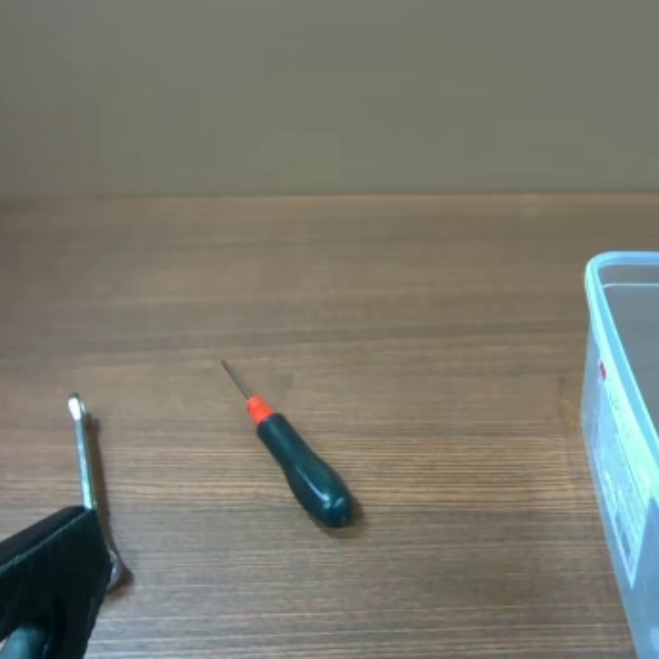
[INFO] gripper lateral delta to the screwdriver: Left 3.9 cm
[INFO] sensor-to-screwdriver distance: 29.2 cm
